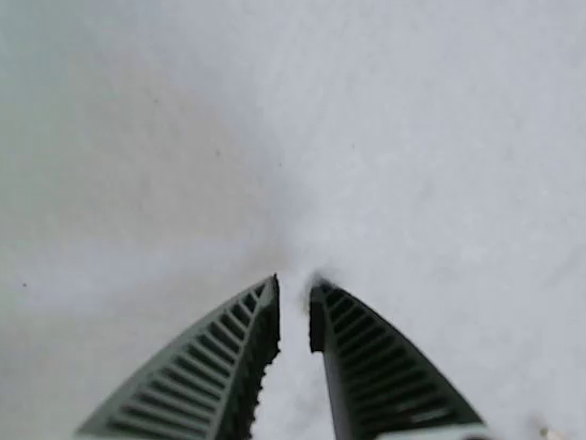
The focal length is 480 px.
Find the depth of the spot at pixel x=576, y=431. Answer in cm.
14.7

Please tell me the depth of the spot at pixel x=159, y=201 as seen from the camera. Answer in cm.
13.9

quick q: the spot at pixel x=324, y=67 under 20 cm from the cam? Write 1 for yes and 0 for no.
1

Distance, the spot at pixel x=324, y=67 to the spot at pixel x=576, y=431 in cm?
13.3

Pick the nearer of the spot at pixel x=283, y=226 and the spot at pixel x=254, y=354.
spot at pixel x=254, y=354

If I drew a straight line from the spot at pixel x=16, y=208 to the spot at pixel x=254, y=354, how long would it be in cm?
8.5

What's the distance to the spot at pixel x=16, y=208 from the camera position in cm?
14.0

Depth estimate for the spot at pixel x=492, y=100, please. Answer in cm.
13.5

